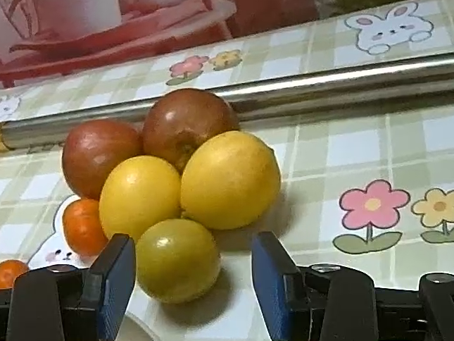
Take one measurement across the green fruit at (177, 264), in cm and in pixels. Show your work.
Real size ~ 4.7 cm
Edges: (171, 218), (183, 303)
Apparent size = sqrt((183 - 171)**2 + (303 - 218)**2) = 86 px
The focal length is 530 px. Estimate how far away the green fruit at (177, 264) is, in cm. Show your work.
Distance from the camera = focal length * real size / apparent size = 530 * 4.7 / 86 = 29.0 cm
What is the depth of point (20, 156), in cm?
50.6
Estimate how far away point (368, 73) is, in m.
0.35
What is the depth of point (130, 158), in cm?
33.5
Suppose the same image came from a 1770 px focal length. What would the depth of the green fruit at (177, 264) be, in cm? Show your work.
Distance from the camera = focal length * real size / apparent size = 1770 * 4.7 / 86 = 96.7 cm
